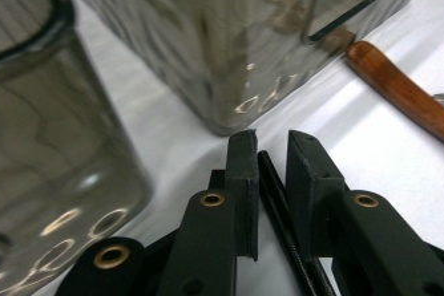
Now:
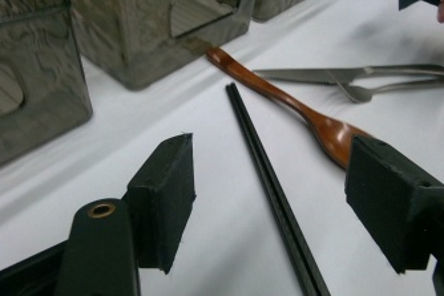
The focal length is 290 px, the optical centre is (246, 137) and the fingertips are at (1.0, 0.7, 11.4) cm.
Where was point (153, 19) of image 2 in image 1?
[284, 16]
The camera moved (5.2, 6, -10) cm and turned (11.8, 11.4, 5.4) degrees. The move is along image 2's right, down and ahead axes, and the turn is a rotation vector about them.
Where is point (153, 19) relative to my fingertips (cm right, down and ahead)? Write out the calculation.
In image 1: (284, 16)
Lens distortion: small
Corrected for the turn = (284, 16) rotated by (-11.8, -11.4, -5.4) degrees = (217, 82)
Parallax in x = 217 - 153 = 64 px
Pixels from centre = 217 - 246 = -29 px
Depth = (focal length · move right - pixels from centre · move ahead) / parallax = (290 · 5.2 - (-29) · (-10)) / 64 = (1508 - 290) / 64 = 1218 / 64 = 19.0 cm
Right of the camera = (x - centre x) · depth / focal length = (153 - 246) · 19.0 / 290 = -6.1 cm
Down from the camera = (y - centre y) · depth / focal length = (19 - 137) · 19.0 / 290 = -7.7 cm
Offset = (right, down, depth) - fingertips = (-6.1, -7.7, 19.0) - (1.0, 0.7, 11.4) = (-7.1, -8.4, 7.6) cm
Between the fingers? no
